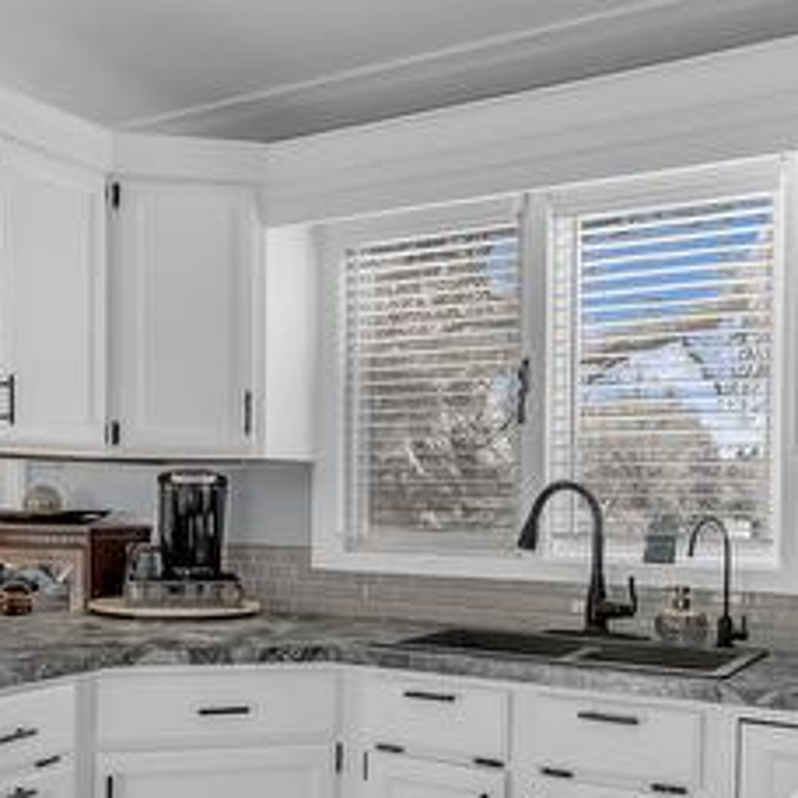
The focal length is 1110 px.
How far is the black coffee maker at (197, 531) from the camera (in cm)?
329.7
